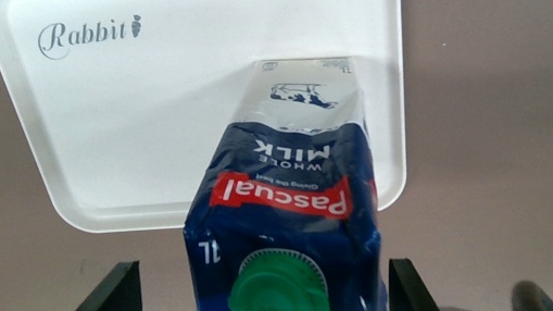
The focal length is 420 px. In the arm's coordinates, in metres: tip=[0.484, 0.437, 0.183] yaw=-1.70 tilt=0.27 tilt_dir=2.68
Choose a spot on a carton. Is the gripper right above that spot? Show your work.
Carton: at (285, 211)
Where the gripper would land: (265, 266)
Error right in the picture ≈ 0.008 m
Error up in the picture ≈ 0.025 m
Picture right, in the arm's axes = (cos(yaw), sin(yaw)) = (cos(-1.70), sin(-1.70)) = (-0.129, -0.992)
Picture up, in the arm's axes = (-sin(yaw), cos(yaw)) = (0.992, -0.129)
Move = error right × picture right + error up × picture up = 0.008 × (-0.129, -0.992) + 0.025 × (0.992, -0.129) = (0.024, -0.011) m
Target = tip + move = (0.484, 0.437) + (0.024, -0.011) = (0.508, 0.426) m
Distance to move = √(0.024² + (-0.011)²) = 0.026 m
Lined up (within 0.02 m)? 0.026 ≥ 0.02, so no
